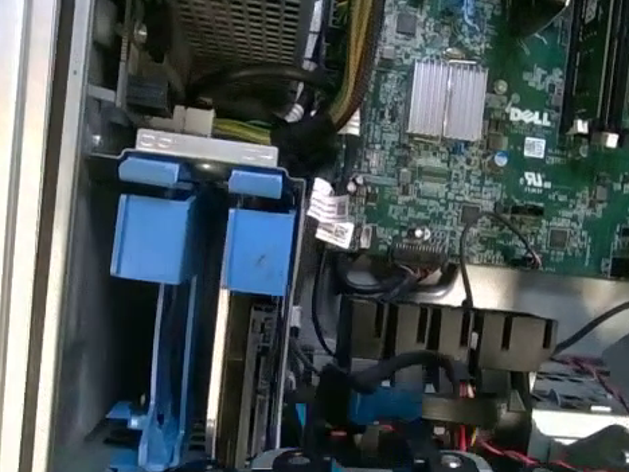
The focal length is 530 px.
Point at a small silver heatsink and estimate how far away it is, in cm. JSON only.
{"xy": [449, 88], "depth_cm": 30.4}
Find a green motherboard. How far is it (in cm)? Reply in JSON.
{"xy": [604, 211], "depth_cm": 32.9}
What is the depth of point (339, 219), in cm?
24.7
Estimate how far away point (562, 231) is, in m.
0.326
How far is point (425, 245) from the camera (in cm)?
31.7
